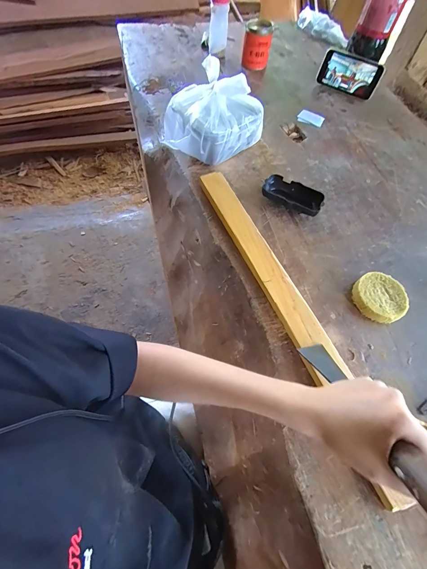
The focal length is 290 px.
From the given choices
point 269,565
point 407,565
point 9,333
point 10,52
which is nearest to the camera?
point 9,333

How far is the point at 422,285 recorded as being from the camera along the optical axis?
0.463 metres

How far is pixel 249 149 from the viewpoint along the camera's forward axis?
1.953ft

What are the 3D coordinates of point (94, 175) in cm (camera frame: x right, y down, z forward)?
(-64.8, -59.5, 156.2)

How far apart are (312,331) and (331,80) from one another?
2.120ft

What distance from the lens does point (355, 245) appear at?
49.6 centimetres

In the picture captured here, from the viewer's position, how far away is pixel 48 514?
181 mm

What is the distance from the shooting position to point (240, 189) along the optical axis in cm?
54.8

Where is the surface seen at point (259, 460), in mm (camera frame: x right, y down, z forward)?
(60, 228, 373)

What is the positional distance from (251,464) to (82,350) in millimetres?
272

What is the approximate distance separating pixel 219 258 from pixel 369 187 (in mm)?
337

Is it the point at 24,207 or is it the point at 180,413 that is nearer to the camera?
the point at 180,413

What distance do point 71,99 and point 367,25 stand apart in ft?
4.893

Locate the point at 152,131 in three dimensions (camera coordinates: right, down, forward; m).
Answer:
(-0.135, -0.338, 0.636)

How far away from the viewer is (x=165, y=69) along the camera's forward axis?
2.345ft

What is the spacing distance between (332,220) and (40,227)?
1327 mm

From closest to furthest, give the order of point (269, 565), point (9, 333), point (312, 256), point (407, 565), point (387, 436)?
point (9, 333) → point (387, 436) → point (407, 565) → point (269, 565) → point (312, 256)

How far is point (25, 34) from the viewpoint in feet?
4.824

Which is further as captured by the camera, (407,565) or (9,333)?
(407,565)

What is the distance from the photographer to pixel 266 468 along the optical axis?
1.182 feet

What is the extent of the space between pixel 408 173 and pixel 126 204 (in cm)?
124.6

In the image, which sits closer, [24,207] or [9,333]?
[9,333]

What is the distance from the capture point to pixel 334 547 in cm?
30.3
